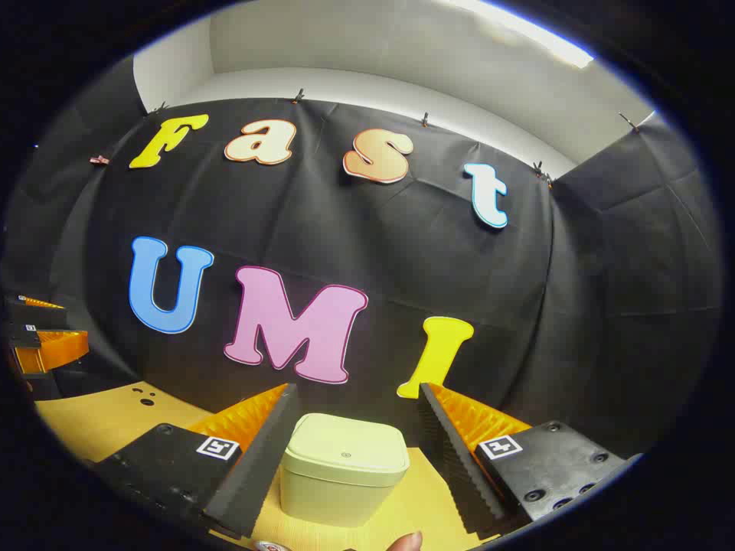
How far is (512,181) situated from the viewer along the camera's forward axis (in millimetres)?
751

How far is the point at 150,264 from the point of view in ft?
1.607

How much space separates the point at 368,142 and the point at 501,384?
976mm

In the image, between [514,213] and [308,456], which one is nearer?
[308,456]

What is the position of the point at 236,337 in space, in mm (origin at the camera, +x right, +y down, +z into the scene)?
(-347, 183, 564)

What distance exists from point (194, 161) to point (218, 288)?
45.5cm

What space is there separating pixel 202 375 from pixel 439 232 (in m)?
0.848

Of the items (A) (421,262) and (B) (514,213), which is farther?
(B) (514,213)

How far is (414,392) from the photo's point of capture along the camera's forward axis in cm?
62.1

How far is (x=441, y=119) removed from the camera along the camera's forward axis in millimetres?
804

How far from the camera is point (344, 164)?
63.4 cm

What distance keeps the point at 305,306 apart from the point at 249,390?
1.128 ft

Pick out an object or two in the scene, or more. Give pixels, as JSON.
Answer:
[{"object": "pale cream desktop bin", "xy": [342, 471]}]

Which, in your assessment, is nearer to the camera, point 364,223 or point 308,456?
point 308,456

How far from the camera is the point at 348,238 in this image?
24.52 inches

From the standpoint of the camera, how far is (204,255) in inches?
21.61

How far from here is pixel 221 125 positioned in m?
0.549

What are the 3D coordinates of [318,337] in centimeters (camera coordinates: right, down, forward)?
(-12.2, 17.6, 59.3)
